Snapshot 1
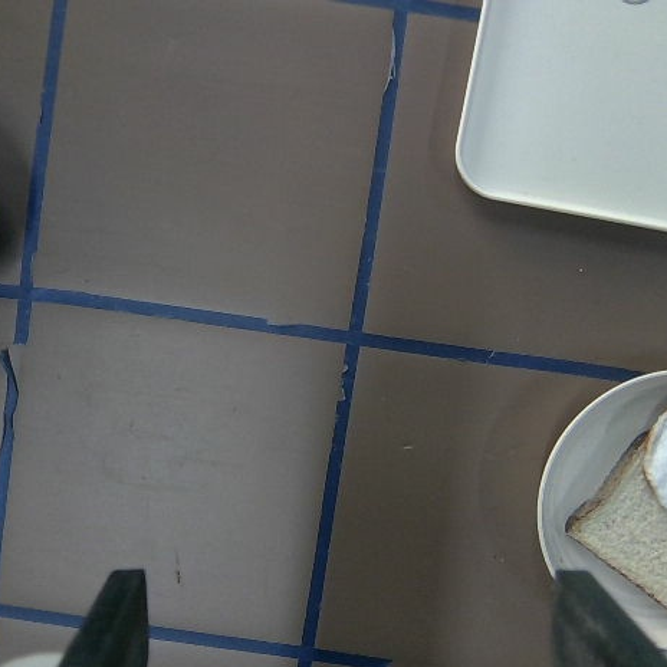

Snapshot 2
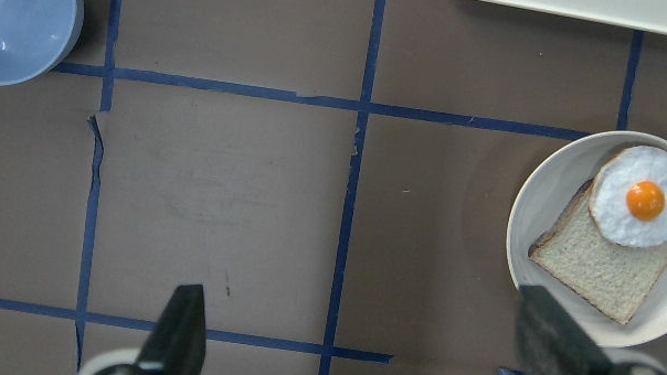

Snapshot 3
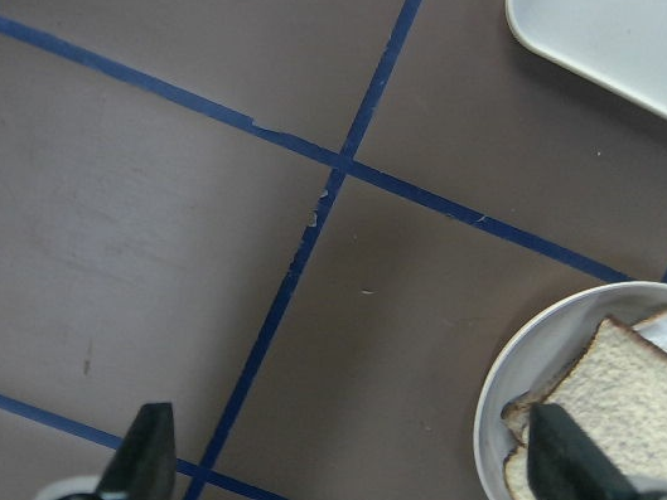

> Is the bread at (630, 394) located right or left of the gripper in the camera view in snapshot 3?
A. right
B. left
A.
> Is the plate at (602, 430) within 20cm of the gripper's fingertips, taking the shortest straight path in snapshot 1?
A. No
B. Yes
A.
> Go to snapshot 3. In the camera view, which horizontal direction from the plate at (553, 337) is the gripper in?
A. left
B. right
A.
